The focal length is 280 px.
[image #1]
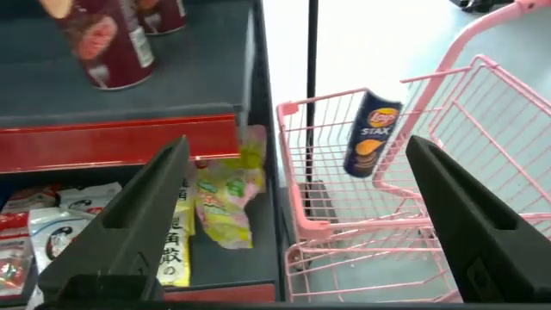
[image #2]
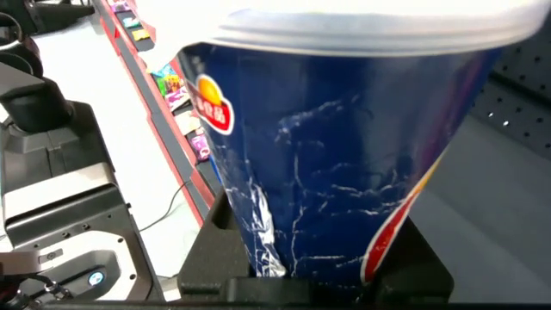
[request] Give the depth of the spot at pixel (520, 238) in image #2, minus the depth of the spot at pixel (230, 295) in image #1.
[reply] -25.6 cm.
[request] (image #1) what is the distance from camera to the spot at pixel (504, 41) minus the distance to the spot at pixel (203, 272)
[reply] 162.2 cm.
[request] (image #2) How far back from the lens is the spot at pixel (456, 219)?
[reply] 29.1 cm.
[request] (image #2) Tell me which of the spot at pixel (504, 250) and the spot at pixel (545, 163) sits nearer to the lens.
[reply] The spot at pixel (504, 250).
